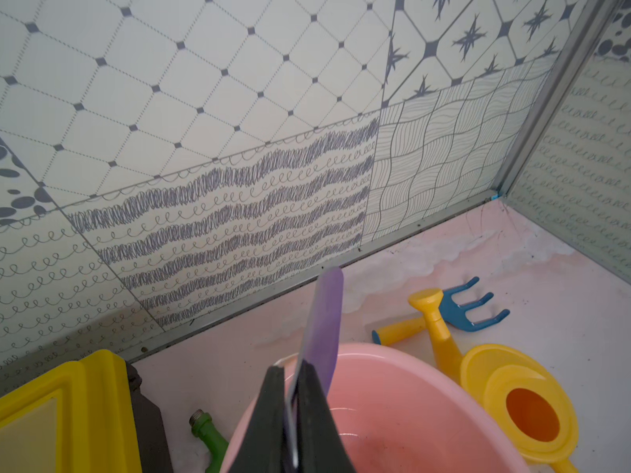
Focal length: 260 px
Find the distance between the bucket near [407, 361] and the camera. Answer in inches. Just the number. 9.2
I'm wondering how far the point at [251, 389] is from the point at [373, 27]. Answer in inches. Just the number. 18.4
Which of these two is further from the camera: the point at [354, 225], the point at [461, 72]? point at [354, 225]
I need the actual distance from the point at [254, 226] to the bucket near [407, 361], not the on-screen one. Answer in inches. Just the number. 10.4
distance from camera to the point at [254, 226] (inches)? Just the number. 15.8
